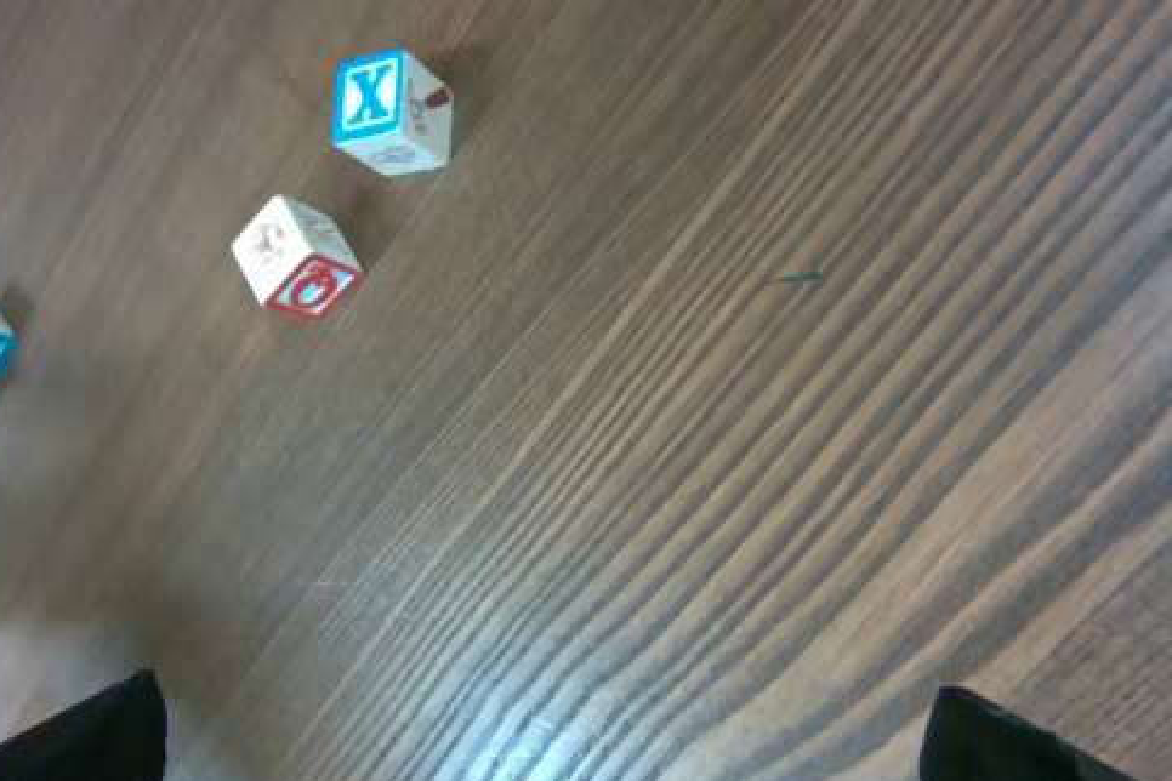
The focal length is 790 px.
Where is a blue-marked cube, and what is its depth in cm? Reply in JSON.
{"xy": [391, 95], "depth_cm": 26.1}
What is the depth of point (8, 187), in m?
0.420
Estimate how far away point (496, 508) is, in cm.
26.4
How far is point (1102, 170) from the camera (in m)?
0.193
